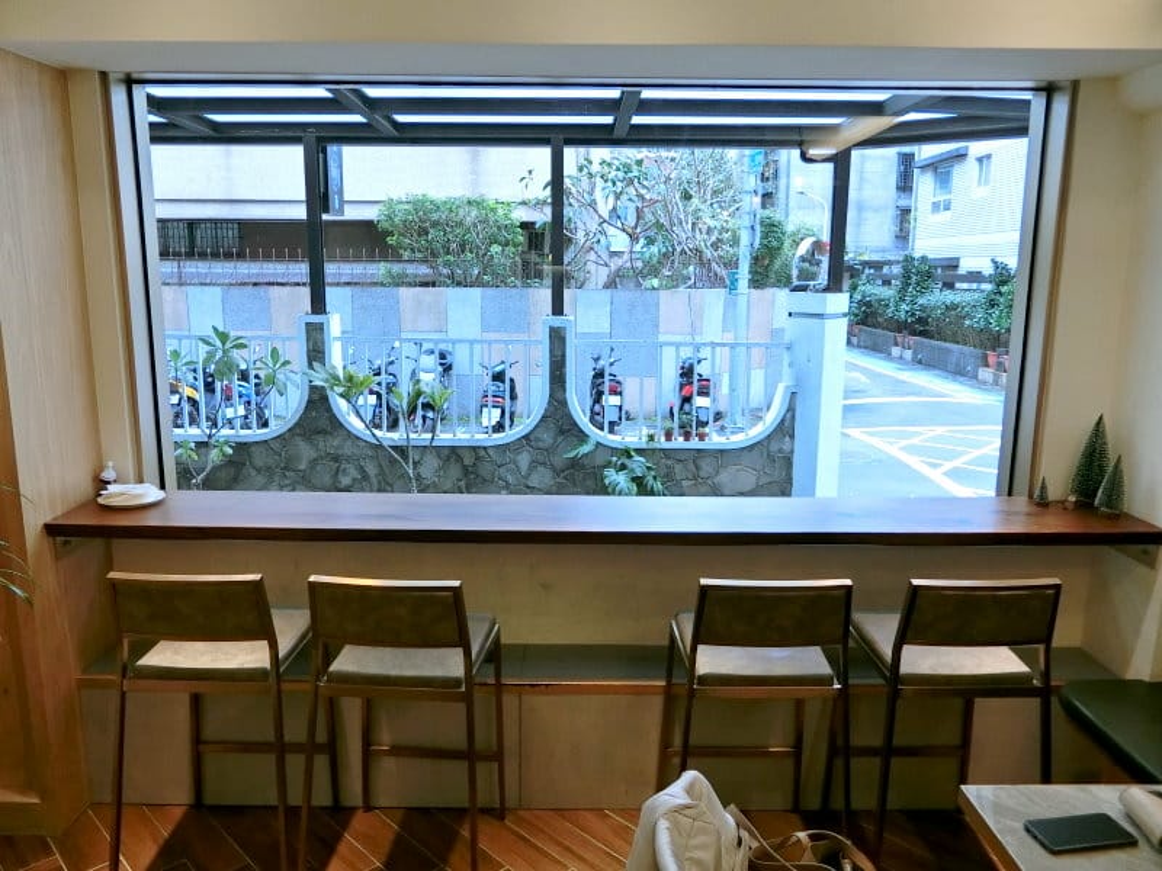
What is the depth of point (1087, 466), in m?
2.638
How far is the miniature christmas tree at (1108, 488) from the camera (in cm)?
260.2
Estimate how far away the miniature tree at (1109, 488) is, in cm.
260.2
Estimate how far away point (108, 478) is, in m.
2.695
